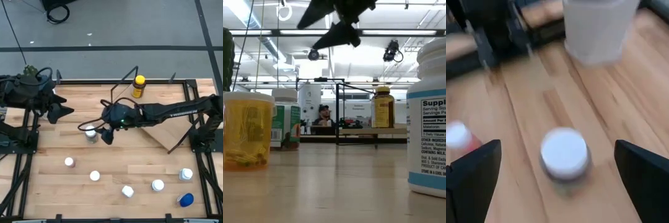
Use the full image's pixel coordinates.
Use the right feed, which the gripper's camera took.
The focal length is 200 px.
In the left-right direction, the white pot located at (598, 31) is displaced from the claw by 9.0 centimetres to the right.
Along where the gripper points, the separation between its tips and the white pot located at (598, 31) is 28.1 centimetres.
